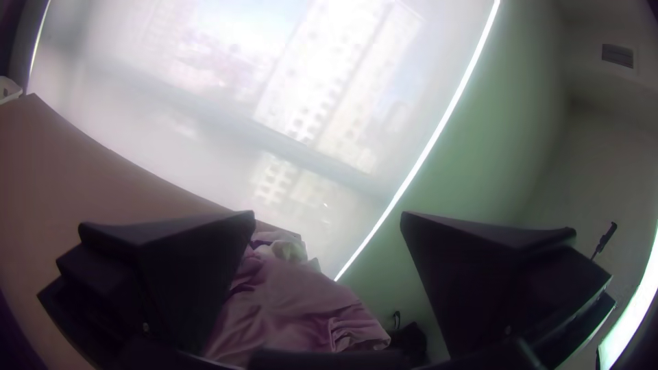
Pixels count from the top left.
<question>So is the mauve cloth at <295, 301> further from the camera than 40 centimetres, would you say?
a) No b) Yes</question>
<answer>a</answer>
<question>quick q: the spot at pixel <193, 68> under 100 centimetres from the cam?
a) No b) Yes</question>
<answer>b</answer>
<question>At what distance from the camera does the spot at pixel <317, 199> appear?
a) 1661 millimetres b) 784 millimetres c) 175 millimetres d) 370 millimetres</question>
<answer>b</answer>
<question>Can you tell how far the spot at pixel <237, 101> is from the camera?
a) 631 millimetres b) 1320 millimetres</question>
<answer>a</answer>
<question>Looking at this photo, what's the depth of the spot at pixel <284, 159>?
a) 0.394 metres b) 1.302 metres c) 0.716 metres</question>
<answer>c</answer>
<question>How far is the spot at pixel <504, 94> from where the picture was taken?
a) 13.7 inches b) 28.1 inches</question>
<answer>b</answer>
